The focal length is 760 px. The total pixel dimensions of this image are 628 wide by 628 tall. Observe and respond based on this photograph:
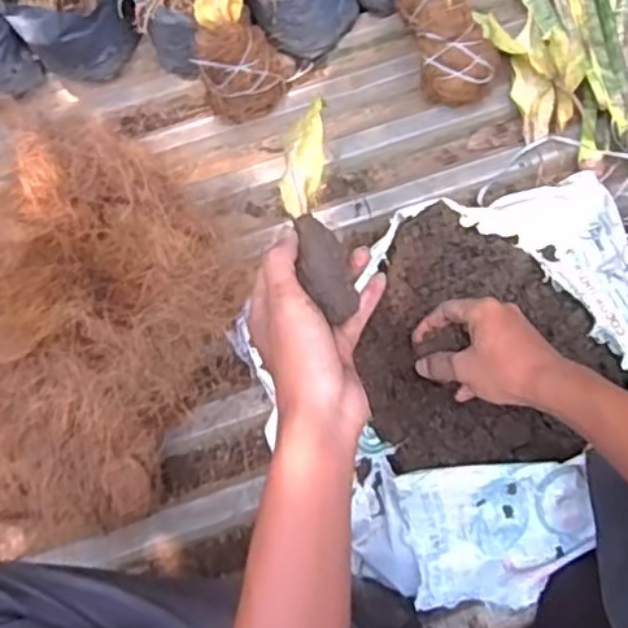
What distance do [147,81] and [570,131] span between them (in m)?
0.530

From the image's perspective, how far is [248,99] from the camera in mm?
866

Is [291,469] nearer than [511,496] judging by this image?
Yes

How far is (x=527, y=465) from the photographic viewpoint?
2.123 ft

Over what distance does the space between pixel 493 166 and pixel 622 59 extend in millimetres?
198

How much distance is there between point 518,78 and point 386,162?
18.5 cm

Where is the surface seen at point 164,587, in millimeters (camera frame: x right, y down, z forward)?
(-96, 175, 564)

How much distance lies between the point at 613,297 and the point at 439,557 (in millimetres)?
278

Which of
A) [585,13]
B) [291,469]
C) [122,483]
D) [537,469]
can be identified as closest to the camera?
[291,469]

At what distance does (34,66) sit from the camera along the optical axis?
0.928 m

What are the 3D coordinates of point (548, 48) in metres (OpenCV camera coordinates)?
(0.277, -0.312, 0.836)

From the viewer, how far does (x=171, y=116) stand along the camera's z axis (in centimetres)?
93.8

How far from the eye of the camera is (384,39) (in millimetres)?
913

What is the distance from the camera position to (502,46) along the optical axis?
2.787 ft

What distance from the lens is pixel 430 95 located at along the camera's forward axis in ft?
2.796

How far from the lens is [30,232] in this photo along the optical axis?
2.439ft

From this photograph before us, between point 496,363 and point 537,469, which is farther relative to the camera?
point 537,469

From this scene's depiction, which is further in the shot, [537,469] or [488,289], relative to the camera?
[488,289]

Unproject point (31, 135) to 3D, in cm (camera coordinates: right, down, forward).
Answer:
(-28.3, -18.4, 78.0)

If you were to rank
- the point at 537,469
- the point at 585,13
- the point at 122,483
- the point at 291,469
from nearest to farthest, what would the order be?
1. the point at 291,469
2. the point at 537,469
3. the point at 122,483
4. the point at 585,13

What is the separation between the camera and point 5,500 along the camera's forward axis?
742 mm

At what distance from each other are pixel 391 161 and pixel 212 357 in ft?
1.037

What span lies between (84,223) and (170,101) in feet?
0.713
